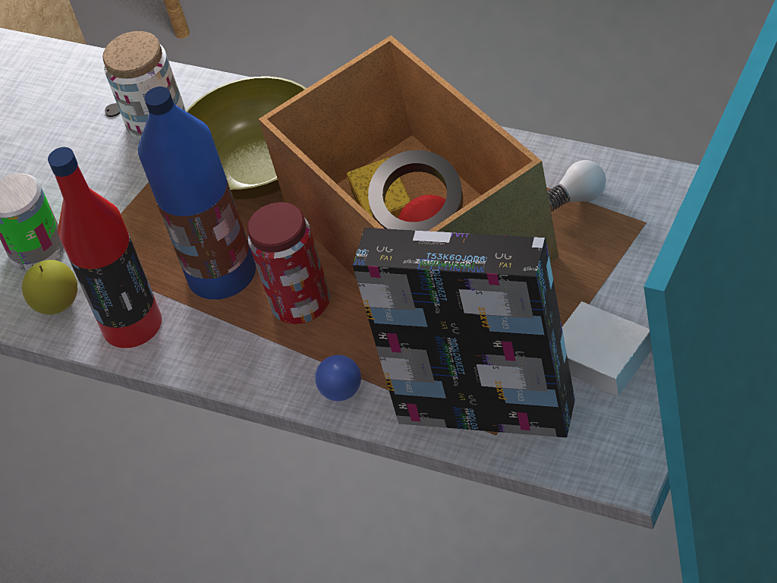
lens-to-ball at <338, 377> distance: 8.0 ft
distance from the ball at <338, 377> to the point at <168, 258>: 1.1 ft
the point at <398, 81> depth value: 8.7 ft
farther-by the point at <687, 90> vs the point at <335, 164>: 3.3 ft
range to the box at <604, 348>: 7.9 ft
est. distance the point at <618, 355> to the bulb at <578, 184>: 0.9 ft
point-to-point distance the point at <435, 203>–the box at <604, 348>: 0.9 ft
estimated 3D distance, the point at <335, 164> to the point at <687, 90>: 3.9 ft
